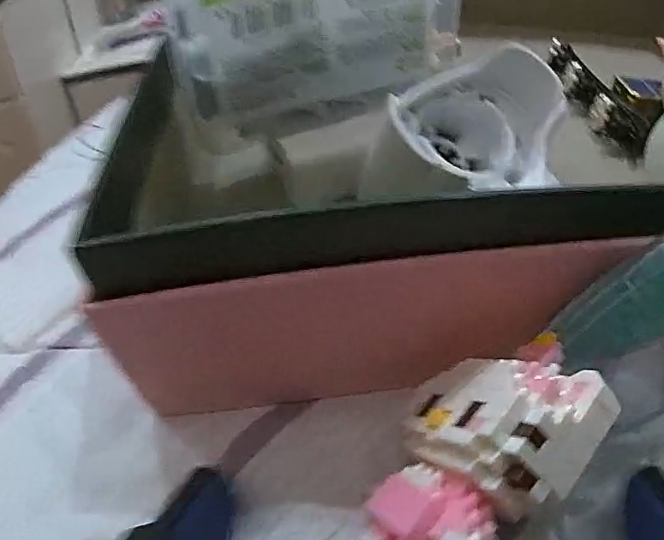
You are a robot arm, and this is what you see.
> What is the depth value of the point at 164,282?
approximately 97 millimeters
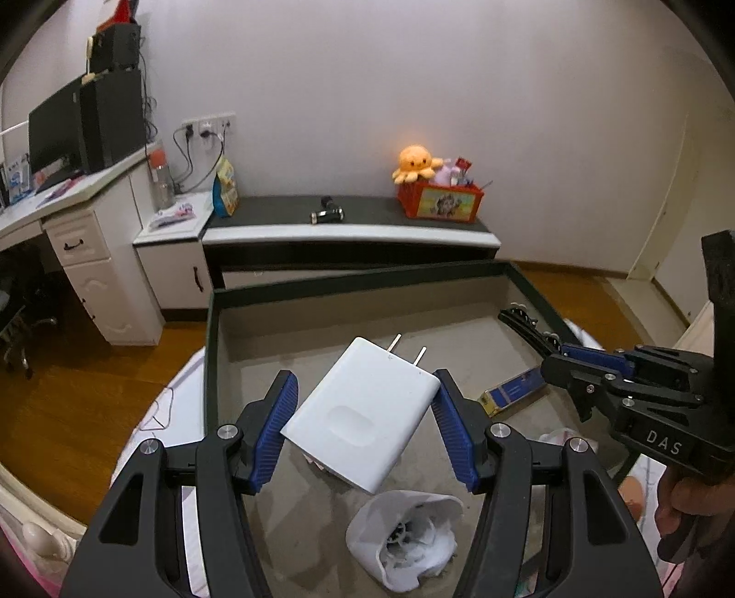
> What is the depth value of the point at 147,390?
approximately 828 millimeters
